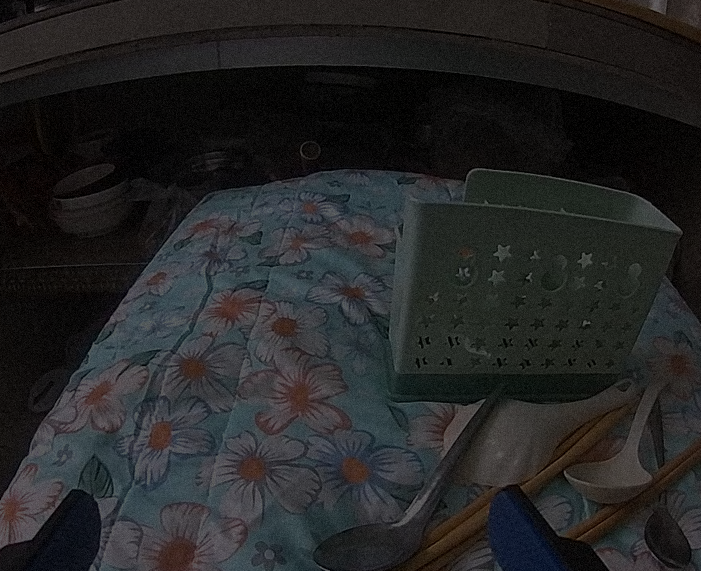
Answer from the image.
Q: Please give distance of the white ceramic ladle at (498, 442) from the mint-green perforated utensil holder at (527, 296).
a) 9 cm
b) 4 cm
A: a
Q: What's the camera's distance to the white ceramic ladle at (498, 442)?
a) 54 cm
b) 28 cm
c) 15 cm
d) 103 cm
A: b
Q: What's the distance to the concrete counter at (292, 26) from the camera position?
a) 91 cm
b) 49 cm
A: b
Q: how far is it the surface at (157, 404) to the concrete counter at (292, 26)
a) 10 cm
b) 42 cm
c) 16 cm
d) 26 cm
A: b
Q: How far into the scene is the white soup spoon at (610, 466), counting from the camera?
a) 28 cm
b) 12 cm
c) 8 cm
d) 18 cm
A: a
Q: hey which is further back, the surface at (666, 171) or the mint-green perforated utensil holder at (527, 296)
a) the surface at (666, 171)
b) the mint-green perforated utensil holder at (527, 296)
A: a
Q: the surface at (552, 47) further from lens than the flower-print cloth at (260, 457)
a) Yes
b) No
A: a
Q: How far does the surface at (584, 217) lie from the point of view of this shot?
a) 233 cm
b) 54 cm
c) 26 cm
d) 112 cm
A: c
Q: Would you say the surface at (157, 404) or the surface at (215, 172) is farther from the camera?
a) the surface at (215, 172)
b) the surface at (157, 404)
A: a
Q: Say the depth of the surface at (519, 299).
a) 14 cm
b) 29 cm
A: b
